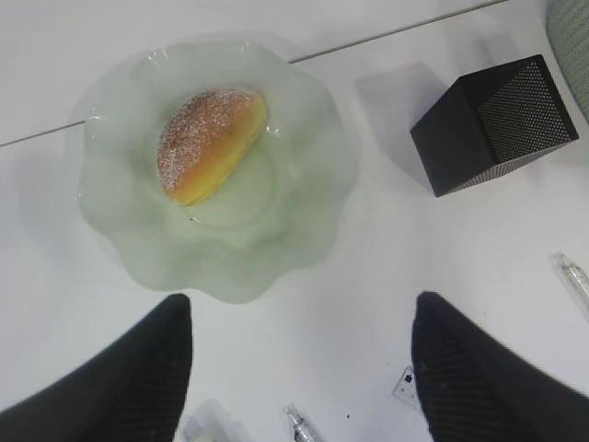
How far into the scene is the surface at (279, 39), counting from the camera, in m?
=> It's roughly 0.450 metres from the lens.
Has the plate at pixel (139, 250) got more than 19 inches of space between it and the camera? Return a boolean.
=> false
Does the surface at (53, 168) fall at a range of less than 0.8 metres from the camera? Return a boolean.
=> true
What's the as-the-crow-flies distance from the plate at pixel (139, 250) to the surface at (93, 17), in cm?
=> Just about 23.9 centimetres.
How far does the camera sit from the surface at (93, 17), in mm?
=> That's 436 millimetres.
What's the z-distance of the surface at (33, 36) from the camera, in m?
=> Maybe 0.426 metres.
